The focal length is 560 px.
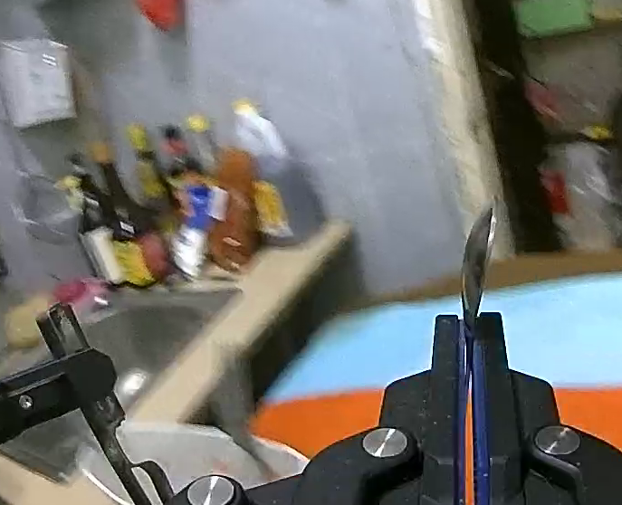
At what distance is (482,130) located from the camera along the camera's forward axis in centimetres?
86.0

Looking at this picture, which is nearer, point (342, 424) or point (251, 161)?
point (342, 424)

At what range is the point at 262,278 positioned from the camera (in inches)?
34.62

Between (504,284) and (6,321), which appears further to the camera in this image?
(6,321)

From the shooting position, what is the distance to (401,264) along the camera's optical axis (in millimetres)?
988

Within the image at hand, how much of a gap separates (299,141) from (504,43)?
2.982 feet

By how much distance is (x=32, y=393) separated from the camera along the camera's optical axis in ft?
0.57

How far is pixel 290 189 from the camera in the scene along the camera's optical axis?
3.035ft

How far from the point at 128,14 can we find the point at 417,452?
3.685ft

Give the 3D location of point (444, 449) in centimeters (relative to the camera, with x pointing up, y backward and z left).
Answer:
(-3.1, -8.2, -1.9)

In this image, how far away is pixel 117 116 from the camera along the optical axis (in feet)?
3.70

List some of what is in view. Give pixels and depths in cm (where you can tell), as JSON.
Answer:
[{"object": "flat steel utensil", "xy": [480, 249]}, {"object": "caddy", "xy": [199, 448], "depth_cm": 36.7}]

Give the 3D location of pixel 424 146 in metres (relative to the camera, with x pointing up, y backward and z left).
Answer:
(0.171, -0.874, -0.180)

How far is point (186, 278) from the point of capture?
3.215ft

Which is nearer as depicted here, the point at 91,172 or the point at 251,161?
the point at 251,161

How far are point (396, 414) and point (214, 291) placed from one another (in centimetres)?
81.5

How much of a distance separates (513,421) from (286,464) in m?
0.25

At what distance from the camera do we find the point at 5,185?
3.099ft
